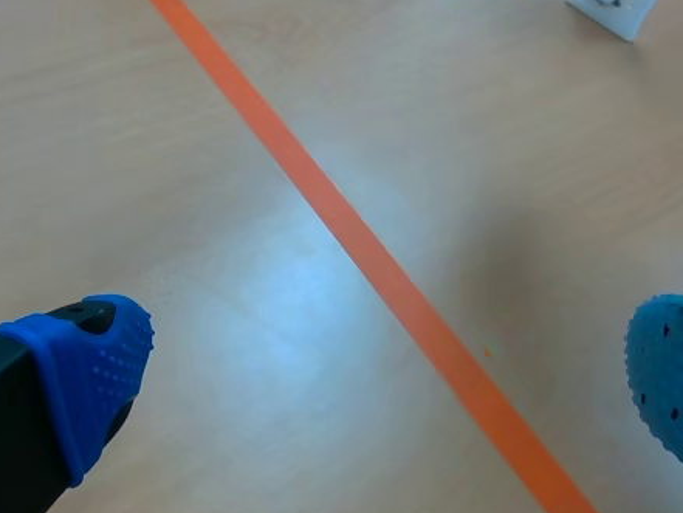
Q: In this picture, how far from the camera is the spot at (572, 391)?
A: I'd estimate 28.4 centimeters.
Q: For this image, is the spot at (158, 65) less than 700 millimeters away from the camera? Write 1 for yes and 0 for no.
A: 1
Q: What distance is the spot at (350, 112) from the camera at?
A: Depth: 36.8 centimeters.
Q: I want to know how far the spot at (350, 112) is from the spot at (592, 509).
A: About 24.7 centimeters apart.
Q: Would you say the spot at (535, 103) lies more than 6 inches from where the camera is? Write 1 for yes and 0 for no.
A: 1
